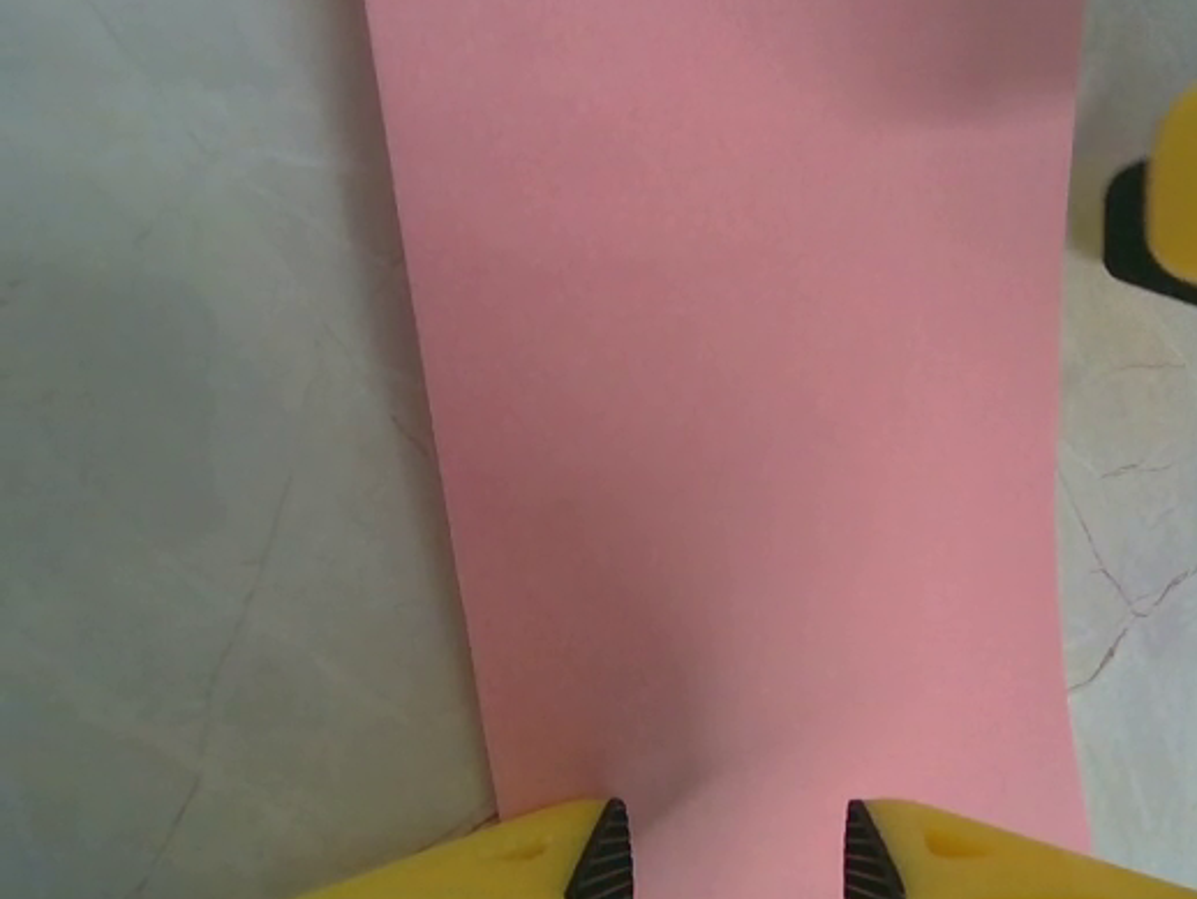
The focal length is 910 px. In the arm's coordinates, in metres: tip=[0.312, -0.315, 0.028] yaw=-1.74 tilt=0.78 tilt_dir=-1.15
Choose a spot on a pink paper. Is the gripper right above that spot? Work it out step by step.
Pink paper: pixel (731, 197)
Going straight down, the gripper lands at: (679, 817)
Error right in the image ≈ 0.006 m
Error up in the image ≈ 0.067 m
Image right, in the arm's axes = (cos(yaw), sin(yaw)) = (cos(-1.74), sin(-1.74)) = (-0.168, -0.986)
Image up, in the arm's axes = (-sin(yaw), cos(yaw)) = (0.986, -0.168)
Move = error right × image right + error up × image up = 0.006 × (-0.168, -0.986) + 0.067 × (0.986, -0.168) = (0.065, -0.017) m
Goal = tip + move = (0.312, -0.315) + (0.065, -0.017) = (0.377, -0.332) m
Distance to move = √(0.065² + (-0.017)²) = 0.067 m
Lined up (within 0.02 m)? 0.067 ≥ 0.02, so no
